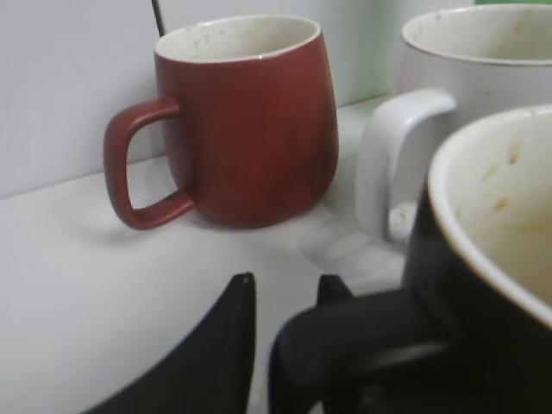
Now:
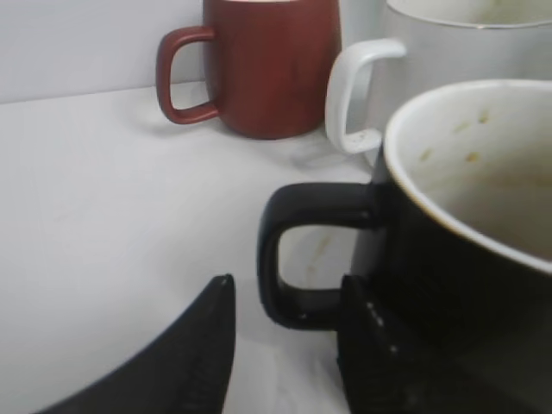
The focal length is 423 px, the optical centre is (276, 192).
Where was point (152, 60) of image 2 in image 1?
[91, 144]
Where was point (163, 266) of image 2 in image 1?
out of view
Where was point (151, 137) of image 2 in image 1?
[106, 248]
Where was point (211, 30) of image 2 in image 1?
[174, 102]
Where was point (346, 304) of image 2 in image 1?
on the gripper
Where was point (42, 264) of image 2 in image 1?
out of view
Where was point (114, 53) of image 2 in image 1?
[40, 141]
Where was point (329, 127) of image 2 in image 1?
[361, 212]
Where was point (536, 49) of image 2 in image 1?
out of view
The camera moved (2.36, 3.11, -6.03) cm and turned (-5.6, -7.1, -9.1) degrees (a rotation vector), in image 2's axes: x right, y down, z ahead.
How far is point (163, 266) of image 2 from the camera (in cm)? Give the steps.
Same point in image 1: out of view, so can't triangulate
Depth ≈ 19.1 cm
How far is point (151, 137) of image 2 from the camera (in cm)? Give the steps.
Same point in image 1: (106, 248)
Lens distortion: small
Without the rotation = (106, 248) rotated by (5.6, 7.1, 9.1) degrees = (162, 183)
Disparity in y = 183 - 137 = 46 px
Pixels from centre = 183 - 192 = -9 px
Depth = (focal length × move down - pixels from centre × move ahead) / disparity = (423 × 3.11 - (-9) × (-6.03)) / 46 = (1315.53 - 54.27) / 46 = 1261.26 / 46 = 27.4 cm
